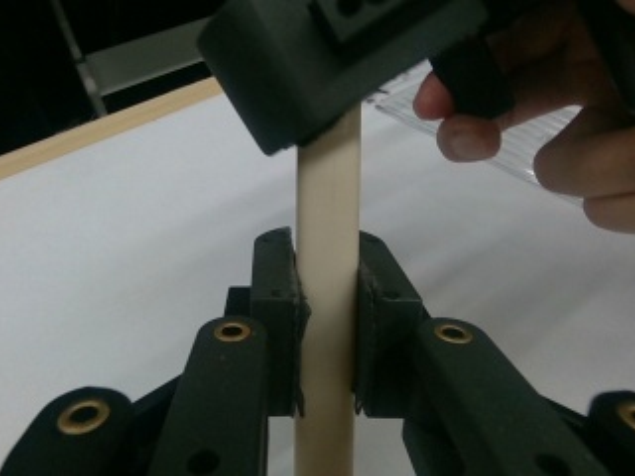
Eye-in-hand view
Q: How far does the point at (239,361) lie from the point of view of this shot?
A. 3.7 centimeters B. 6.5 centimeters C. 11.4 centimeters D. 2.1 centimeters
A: B
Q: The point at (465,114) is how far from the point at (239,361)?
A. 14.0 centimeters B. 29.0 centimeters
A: A
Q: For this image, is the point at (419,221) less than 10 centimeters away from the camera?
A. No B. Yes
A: A
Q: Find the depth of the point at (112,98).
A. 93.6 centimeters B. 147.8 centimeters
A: B
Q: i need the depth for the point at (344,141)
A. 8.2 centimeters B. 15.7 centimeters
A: A
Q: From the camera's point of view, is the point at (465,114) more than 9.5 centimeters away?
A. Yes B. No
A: A
